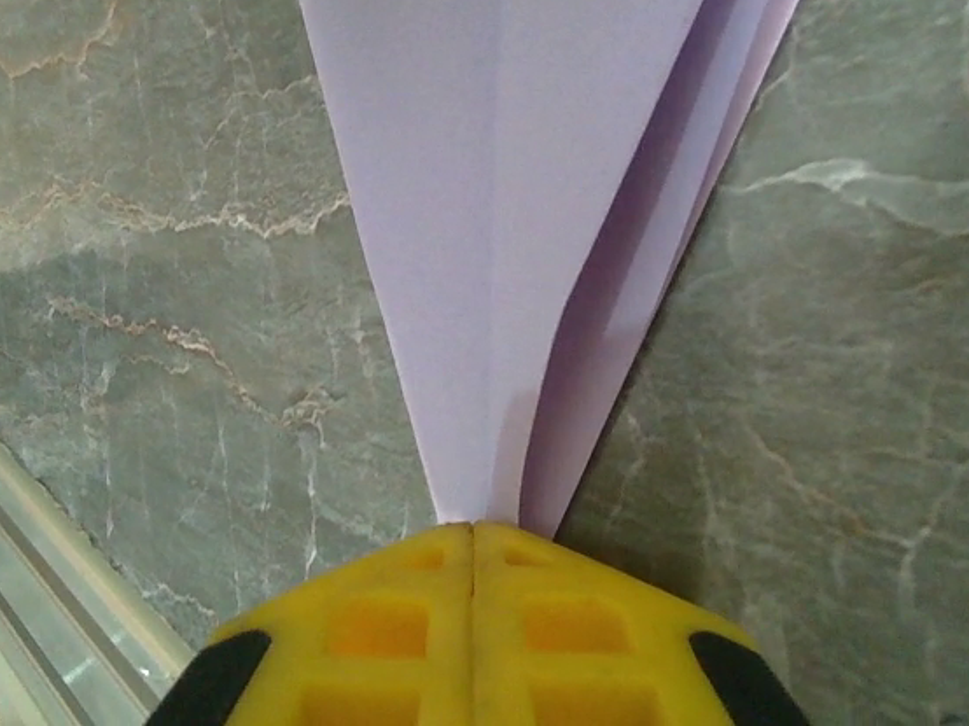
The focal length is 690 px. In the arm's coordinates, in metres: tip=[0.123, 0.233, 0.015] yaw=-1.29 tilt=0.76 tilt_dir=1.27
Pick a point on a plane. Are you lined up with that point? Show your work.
Plane: pixel (506, 97)
Spot straight below the gripper: (496, 548)
Offset right in the image ~ 0.004 m
Offset up in the image ~ 0.061 m
Image right, in the arm's axes = (cos(yaw), sin(yaw)) = (cos(-1.29), sin(-1.29)) = (0.277, -0.961)
Image up, in the arm's axes = (-sin(yaw), cos(yaw)) = (0.961, 0.277)
Move = offset right * image right + offset up * image up = 0.004 * (0.277, -0.961) + 0.061 * (0.961, 0.277) = (0.060, 0.013) m
Target = tip + move = (0.123, 0.233) + (0.060, 0.013) = (0.183, 0.246) m
Length of the move = sqrt(0.060**2 + 0.013**2) = 0.061 m
Lined up (within 0.02 m)? 0.061 >= 0.02, so no
